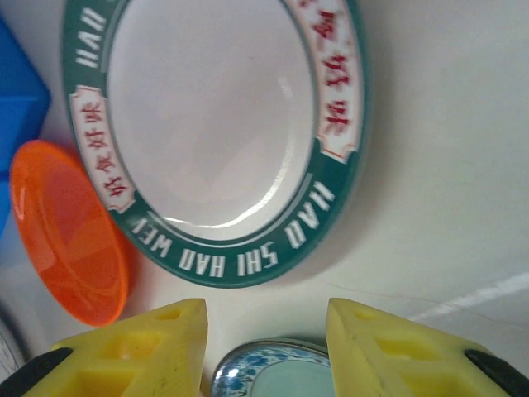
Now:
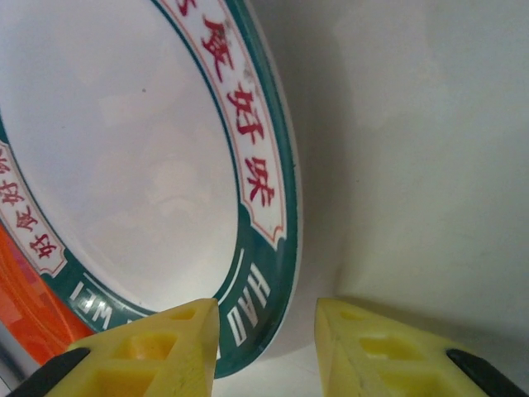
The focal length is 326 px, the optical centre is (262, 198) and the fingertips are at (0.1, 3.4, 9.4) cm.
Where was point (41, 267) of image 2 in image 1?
[110, 204]
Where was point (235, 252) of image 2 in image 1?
[301, 178]
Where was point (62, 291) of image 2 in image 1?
[125, 225]
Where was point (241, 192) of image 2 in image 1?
[317, 129]
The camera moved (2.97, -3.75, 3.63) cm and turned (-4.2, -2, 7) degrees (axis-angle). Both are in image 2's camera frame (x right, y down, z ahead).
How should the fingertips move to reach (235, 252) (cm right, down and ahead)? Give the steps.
In image 1: (301, 178)
Lens distortion: small
With the camera's turn undone = (301, 178) rotated by (4.2, 2, -7) degrees = (309, 148)
Disparity in y = 148 - 252 = -104 px
Pixels from centre = 148 - 198 = -50 px
Depth = (focal length * move down - pixels from centre * move ahead) / disparity = (326 * (-3.75) - (-50) * 3.63) / (-104) = (-1222.5 - (-181.5)) / (-104) = -1041 / (-104) = 10.0 cm
Right of the camera = (x - centre x) * depth / focal length = (235 - 262) * 10.0 / 326 = -0.8 cm
Down from the camera = (y - centre y) * depth / focal length = (252 - 198) * 10.0 / 326 = 1.7 cm
From the fingertips = (right, down, depth) - fingertips = (-0.8, 1.7, 10.0) - (0.1, 3.4, 9.4) = (-0.9, -1.7, 0.6) cm
If I closed now, would that point be between the fingertips? maybe
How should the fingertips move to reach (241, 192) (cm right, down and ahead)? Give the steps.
In image 1: (317, 129)
Lens distortion: small
With the camera's turn undone = (317, 129) rotated by (4.2, 2, -7) degrees = (319, 96)
Disparity in y = 96 - 192 = -96 px
Pixels from centre = 96 - 198 = -102 px
Depth = (focal length * move down - pixels from centre * move ahead) / disparity = (326 * (-3.75) - (-102) * 3.63) / (-96) = (-1222.5 - (-370.26)) / (-96) = -852.24 / (-96) = 8.9 cm
Right of the camera = (x - centre x) * depth / focal length = (241 - 262) * 8.9 / 326 = -0.6 cm
Down from the camera = (y - centre y) * depth / focal length = (192 - 198) * 8.9 / 326 = -0.2 cm
From the fingertips = (right, down, depth) - fingertips = (-0.6, -0.2, 8.9) - (0.1, 3.4, 9.4) = (-0.7, -3.6, -0.5) cm
If I closed now, would that point be between the fingertips? no
